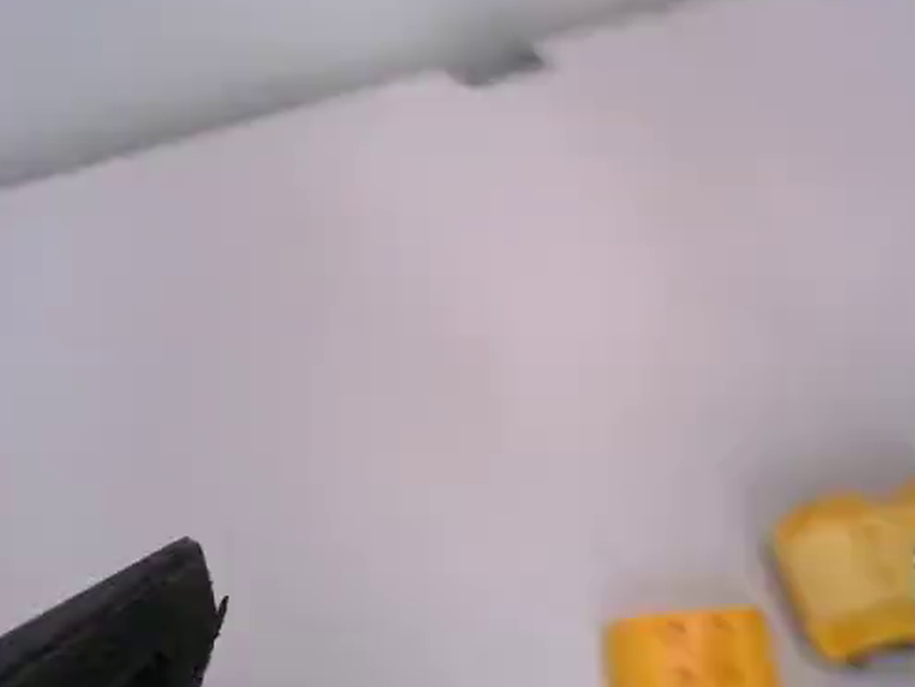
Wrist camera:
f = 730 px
* **wrist-cam TCP alignment to the yellow block at pixel [703, 660]:** Right 4.9 centimetres and down 14.9 centimetres.
* **forward gripper travel left to the yellow block at pixel [703, 660]:** 10.5 centimetres.
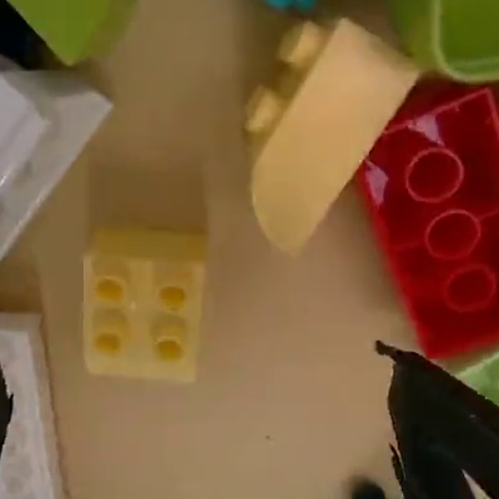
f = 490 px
* **wrist-cam TCP alignment to the pale yellow block at pixel [314, 125]:** Right 2.4 centimetres and up 4.3 centimetres.
* **forward gripper travel left to the pale yellow block at pixel [314, 125]:** 2.7 centimetres.
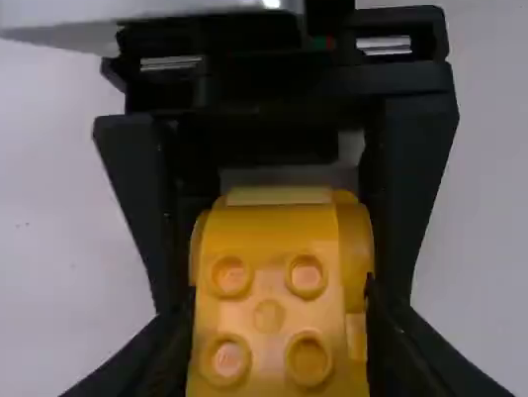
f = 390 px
* **wrist-cam TCP alignment to the yellow block at pixel [282, 260]:** Left 0.1 centimetres and up 1.4 centimetres.
